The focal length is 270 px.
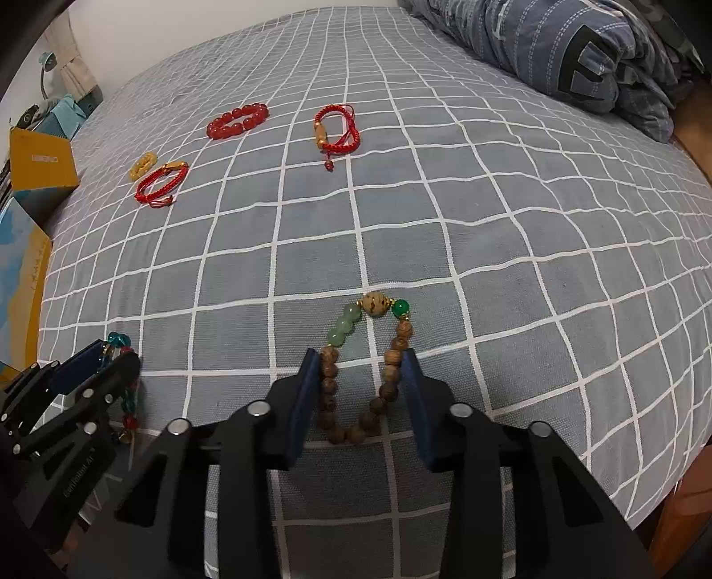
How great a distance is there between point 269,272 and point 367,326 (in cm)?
6.2

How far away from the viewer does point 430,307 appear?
0.427 ft

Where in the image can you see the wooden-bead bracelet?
(370, 370)

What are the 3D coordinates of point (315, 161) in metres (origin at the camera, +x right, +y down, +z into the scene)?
(-0.036, -0.095, 0.186)

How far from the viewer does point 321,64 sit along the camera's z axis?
0.36 m

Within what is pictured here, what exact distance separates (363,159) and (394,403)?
161 mm

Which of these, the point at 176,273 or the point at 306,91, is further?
the point at 306,91

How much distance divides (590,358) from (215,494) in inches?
7.55

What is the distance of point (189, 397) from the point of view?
110mm

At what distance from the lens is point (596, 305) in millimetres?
114

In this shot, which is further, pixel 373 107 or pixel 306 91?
pixel 306 91

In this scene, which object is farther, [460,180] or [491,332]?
[460,180]

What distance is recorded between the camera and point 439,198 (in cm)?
16.1

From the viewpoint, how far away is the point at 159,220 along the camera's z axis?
0.17m

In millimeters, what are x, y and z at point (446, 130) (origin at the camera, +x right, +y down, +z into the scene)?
(69, -132, 192)

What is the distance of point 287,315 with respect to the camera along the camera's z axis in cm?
13.1

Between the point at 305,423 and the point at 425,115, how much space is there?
0.25 metres

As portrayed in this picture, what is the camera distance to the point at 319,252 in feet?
0.49
